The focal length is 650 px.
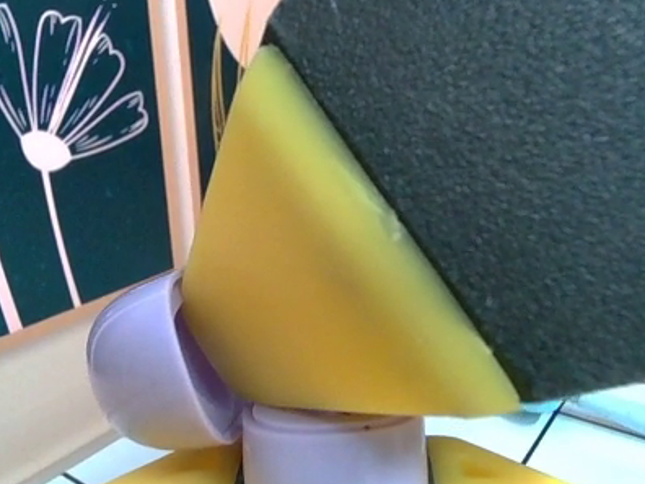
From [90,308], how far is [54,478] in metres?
0.138

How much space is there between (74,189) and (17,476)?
0.231 m

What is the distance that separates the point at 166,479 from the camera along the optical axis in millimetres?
75

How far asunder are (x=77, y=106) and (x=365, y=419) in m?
0.512

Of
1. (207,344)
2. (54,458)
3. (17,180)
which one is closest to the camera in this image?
(207,344)

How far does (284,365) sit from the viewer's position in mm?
65

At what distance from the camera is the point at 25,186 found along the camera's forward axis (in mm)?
494

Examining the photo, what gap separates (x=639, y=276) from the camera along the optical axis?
47mm

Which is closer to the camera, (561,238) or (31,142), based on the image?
(561,238)

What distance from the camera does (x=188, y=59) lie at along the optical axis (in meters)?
0.605

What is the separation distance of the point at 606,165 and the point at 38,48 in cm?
51.7

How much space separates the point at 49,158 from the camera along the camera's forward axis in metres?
0.507

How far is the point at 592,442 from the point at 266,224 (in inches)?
21.65

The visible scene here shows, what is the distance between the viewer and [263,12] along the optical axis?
67.8cm

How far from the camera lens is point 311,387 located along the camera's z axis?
0.064 metres

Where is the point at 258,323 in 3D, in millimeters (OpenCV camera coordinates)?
(-6, 8, 65)

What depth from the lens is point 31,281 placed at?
511 millimetres

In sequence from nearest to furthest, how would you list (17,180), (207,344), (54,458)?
(207,344)
(17,180)
(54,458)

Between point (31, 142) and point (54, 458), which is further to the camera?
point (54, 458)

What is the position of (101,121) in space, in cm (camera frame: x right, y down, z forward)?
(-18.4, -10.1, 54.0)

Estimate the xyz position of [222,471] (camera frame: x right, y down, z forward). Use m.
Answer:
(-0.012, 0.027, 0.076)

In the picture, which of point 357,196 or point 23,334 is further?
point 23,334

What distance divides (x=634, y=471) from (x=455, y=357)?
526 mm
